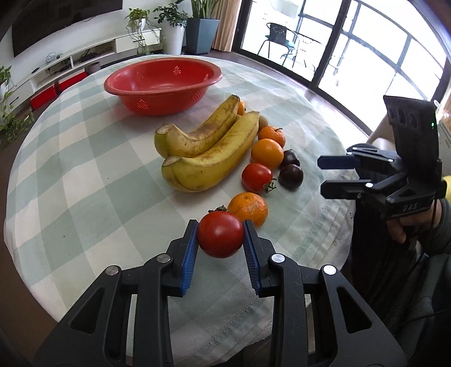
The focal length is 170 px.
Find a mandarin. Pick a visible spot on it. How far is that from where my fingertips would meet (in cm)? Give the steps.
Where the fingertips would meet: pixel (219, 226), depth ~ 13.1 cm
Mandarin: pixel (248, 209), depth ~ 14.6 cm
Forward = object depth - fingertip depth = 14.6 - 13.1 = 1.5 cm
Right of the fingertips ~ 2.5 cm
Down from the fingertips ~ -1.0 cm
Total distance = sqrt(forward**2 + right**2 + down**2) = sqrt(1.5**2 + 2.5**2 + (-1.0)**2) = 3.1 cm
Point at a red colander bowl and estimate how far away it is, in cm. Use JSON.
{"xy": [163, 85], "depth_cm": 30.3}
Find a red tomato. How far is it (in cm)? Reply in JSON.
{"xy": [220, 238], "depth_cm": 10.1}
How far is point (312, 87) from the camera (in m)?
1.740
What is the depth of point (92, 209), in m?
0.146
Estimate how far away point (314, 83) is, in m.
1.681
